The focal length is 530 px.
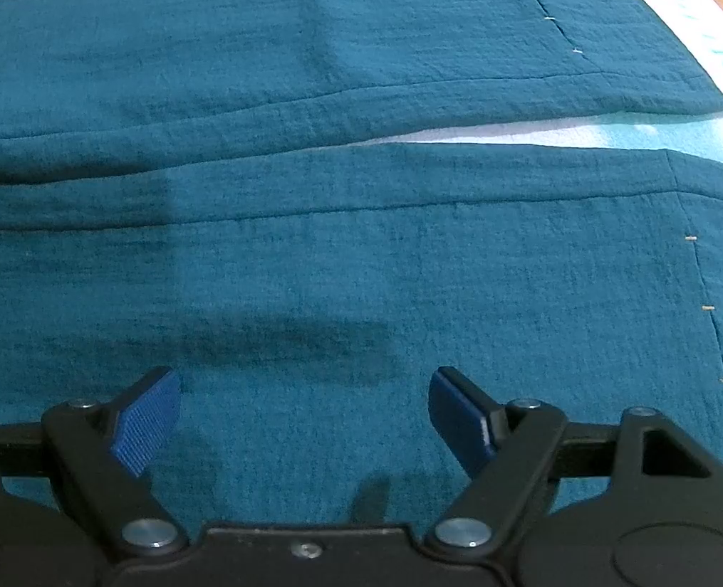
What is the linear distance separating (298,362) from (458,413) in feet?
0.274

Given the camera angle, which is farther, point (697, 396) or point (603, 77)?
point (603, 77)

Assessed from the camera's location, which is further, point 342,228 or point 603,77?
point 603,77

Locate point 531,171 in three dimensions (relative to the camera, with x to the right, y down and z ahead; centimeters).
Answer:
(7.9, -5.5, 23.2)

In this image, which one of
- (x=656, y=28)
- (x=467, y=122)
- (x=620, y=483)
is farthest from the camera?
(x=656, y=28)

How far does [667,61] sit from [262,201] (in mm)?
306

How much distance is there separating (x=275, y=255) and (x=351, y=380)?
5.6 cm

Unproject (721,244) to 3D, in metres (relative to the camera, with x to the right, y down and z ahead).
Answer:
(0.190, -0.023, 0.232)

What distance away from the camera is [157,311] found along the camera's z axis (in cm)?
18.6

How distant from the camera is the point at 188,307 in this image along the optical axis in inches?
7.37

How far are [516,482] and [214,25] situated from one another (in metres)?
0.277

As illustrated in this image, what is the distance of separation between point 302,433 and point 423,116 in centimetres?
15.4

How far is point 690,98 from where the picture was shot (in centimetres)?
29.3

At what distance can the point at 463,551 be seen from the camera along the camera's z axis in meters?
0.057

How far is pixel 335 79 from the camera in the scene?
0.244m

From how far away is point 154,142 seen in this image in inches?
8.41

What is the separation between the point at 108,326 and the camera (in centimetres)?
18.2

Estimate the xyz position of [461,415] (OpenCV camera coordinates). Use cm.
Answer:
(2.2, 2.7, 11.2)

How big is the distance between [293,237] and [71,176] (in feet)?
0.341

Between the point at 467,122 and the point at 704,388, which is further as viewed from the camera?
the point at 467,122

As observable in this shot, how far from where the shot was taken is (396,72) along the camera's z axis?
252 millimetres

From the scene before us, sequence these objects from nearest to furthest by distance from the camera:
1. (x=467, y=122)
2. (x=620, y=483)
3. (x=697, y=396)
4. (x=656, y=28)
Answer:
1. (x=620, y=483)
2. (x=697, y=396)
3. (x=467, y=122)
4. (x=656, y=28)

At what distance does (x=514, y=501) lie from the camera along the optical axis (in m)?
0.067
